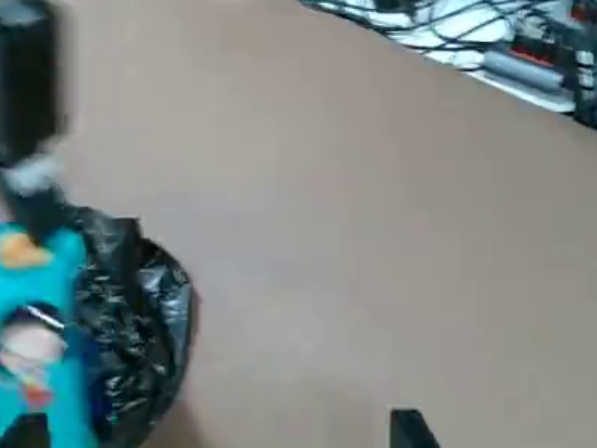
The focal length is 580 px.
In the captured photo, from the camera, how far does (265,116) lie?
0.759 m

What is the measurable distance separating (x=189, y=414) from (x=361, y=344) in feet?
0.606

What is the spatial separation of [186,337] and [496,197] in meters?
0.363

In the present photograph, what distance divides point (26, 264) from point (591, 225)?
527 mm

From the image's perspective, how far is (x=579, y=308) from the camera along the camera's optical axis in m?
0.559

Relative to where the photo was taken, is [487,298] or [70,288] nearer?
[70,288]

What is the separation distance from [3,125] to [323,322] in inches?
15.60

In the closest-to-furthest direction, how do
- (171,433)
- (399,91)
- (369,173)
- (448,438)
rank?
(448,438) → (171,433) → (369,173) → (399,91)

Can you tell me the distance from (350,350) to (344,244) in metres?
0.120

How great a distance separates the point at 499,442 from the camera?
20.20 inches

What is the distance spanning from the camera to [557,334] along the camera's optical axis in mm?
550

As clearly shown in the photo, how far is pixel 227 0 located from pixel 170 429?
0.653m

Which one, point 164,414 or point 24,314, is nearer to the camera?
point 24,314

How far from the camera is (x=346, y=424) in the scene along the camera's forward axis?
54.3 cm

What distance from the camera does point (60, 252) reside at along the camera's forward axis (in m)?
0.386

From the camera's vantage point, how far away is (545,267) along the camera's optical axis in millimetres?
585

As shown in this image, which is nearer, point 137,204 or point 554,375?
point 554,375

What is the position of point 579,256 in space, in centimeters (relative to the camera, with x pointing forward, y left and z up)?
(58.5, -27.5, -3.2)

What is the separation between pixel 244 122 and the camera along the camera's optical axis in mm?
761

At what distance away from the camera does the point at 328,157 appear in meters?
0.706

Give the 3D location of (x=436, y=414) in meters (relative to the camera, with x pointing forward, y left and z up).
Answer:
(0.533, -0.124, -0.172)

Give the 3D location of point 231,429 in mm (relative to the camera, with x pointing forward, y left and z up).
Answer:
(558, 66, -199)

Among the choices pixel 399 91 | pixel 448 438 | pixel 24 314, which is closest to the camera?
pixel 24 314
